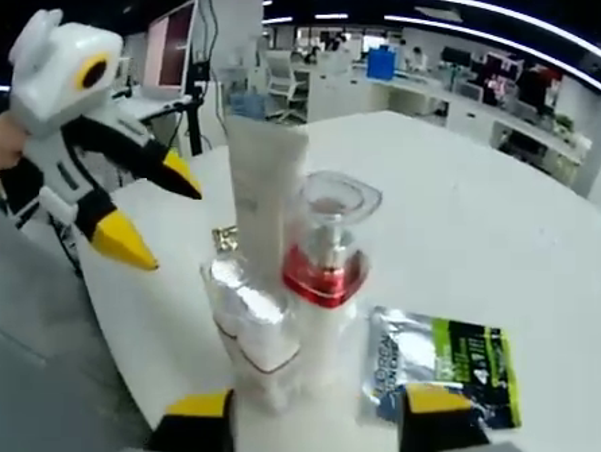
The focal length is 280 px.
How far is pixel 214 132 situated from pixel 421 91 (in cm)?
178.5

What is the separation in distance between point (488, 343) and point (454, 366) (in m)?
0.056

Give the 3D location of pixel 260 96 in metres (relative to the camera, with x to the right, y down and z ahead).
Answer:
(-0.504, -1.623, 3.256)

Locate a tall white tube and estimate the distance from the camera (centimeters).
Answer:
(263, 190), 14.5 centimeters

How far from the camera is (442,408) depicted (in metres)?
0.070

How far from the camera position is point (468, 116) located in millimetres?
1841

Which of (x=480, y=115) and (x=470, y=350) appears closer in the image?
(x=470, y=350)

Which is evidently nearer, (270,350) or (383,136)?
(270,350)

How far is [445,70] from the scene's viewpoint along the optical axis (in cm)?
379.4

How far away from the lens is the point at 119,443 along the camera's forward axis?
143 mm

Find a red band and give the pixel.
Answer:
(326,259)

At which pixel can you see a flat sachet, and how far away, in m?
(442, 366), 0.205 m

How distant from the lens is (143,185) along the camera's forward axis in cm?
50.0

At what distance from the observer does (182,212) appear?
16.35 inches

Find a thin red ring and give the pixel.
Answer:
[322, 286]

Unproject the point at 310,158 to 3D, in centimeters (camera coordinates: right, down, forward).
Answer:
(2.0, -14.2, 58.3)

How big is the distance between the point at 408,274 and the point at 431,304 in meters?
0.048

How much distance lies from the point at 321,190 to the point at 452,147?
2.635 ft

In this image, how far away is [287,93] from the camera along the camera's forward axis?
311.4 cm

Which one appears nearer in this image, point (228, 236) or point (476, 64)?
point (228, 236)

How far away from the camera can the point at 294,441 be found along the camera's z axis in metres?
0.162
